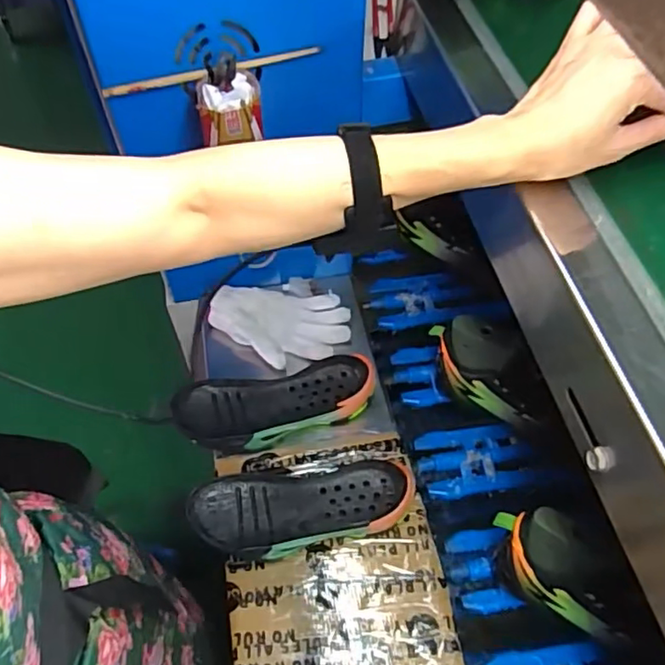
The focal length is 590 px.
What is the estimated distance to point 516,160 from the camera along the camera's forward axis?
429 mm

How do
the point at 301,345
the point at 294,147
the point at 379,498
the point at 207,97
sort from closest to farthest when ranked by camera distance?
the point at 294,147
the point at 207,97
the point at 379,498
the point at 301,345

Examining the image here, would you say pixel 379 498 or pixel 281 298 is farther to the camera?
pixel 281 298

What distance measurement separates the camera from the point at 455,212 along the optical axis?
2.902ft

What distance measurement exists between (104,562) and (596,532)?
0.461 metres

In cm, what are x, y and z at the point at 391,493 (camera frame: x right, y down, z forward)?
(6.7, 19.1, 67.6)

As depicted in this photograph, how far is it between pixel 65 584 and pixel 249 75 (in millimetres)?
522

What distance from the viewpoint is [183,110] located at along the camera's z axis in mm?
666

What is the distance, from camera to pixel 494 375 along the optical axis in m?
0.738

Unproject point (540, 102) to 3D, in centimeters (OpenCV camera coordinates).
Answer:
(13.8, -15.2, 43.4)

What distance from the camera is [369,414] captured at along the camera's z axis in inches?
30.59

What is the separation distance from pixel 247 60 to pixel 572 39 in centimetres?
32.8

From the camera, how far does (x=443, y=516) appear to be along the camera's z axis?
91.2 cm

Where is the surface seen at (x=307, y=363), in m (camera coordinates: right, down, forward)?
(-0.038, 0.045, 0.814)

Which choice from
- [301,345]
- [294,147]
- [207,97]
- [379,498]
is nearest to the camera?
[294,147]

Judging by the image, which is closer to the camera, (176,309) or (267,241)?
(267,241)

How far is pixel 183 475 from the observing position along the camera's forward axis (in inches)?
54.55

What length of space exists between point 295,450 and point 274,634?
0.225m

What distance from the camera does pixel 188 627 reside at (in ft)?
2.177

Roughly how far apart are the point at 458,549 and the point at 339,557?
5.97 inches

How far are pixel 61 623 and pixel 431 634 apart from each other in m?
0.395

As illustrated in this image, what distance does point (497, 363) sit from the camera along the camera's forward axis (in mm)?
730

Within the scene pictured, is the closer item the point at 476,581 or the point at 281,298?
the point at 476,581
